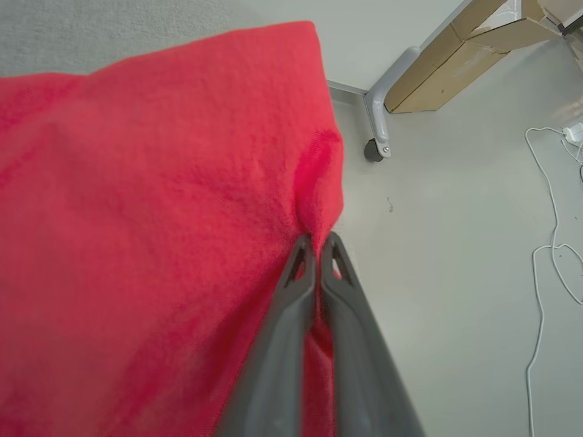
In this image, the depth of the surface at x=13, y=45 is roughly 7 in.
The straight-line distance between the surface at x=54, y=22 and the surface at x=217, y=25 is 5 in.
The distance between the lens and the surface at x=426, y=229 is 30 in.
